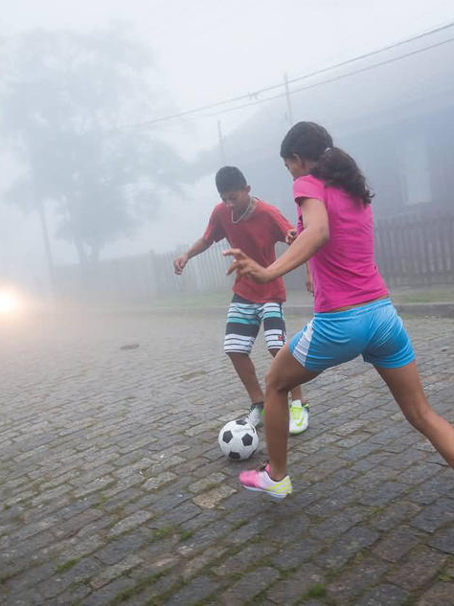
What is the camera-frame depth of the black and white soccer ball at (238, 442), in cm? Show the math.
Edges: (238, 418), (238, 460)
Physical size across the view: about 26.9 cm
Size in pixels = 460 - 418 = 42 px
Focal length: about 590 px
Depth = focal length * physical size / size in pixels = 590 * 26.9 / 42 = 377.9 cm
